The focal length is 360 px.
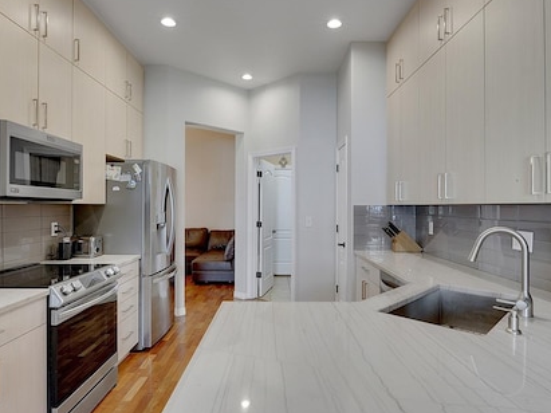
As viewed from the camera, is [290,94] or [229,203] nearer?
[290,94]

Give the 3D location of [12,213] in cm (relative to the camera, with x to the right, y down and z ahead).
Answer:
(-181, 5, 246)

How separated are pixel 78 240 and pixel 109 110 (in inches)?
46.2

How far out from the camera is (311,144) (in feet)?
13.9

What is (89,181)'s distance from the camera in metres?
2.87

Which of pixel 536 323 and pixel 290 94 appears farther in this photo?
pixel 290 94

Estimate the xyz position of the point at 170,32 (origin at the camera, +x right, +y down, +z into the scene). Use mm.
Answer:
(-960, -1597, 3264)

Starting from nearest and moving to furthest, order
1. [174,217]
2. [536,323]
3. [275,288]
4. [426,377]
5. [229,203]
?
[426,377] → [536,323] → [174,217] → [275,288] → [229,203]

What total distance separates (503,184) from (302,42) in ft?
8.20

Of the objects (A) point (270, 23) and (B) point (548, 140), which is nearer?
(B) point (548, 140)

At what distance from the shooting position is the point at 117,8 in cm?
286

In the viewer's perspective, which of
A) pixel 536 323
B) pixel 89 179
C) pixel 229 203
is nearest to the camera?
pixel 536 323

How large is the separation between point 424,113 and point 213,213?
196 inches

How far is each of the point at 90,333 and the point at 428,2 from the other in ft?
10.3

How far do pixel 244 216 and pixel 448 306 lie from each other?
3.30 meters

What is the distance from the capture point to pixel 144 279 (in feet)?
10.6

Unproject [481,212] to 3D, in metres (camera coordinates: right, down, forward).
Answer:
(1.34, 0.04, 2.32)

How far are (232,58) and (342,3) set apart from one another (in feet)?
4.82

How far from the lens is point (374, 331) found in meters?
1.19

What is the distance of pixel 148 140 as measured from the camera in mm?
4073

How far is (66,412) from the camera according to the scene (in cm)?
199

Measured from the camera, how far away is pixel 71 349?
203 cm

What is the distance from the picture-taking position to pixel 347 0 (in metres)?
2.71
